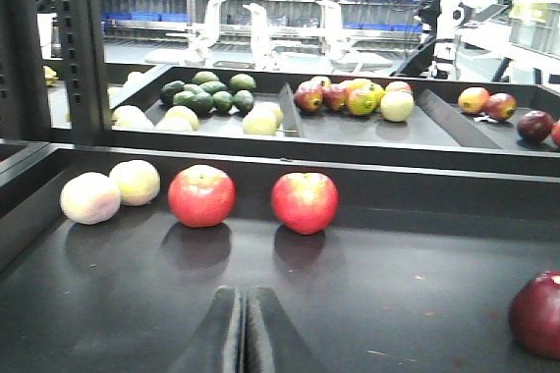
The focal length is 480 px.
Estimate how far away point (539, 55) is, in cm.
208.0
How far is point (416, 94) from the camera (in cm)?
151.8
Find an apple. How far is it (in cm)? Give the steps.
Location: (200, 192)
Edge pixels: (168, 195), (235, 195)
Span in pixels = 235 - 168 = 67 px
True span ≈ 9.9 cm
Distance = focal length * true span / span in pixels = 480 * 9.9 / 67 = 70.9 cm
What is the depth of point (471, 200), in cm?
80.3
